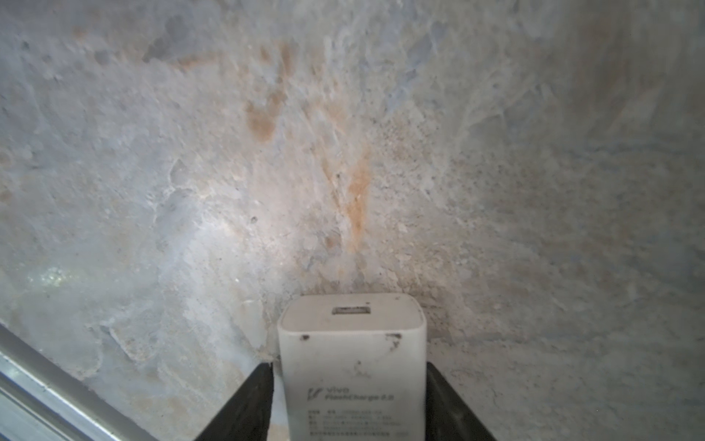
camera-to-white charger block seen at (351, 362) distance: 2.9 in
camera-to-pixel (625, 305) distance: 3.7 in
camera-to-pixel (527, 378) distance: 3.9 in
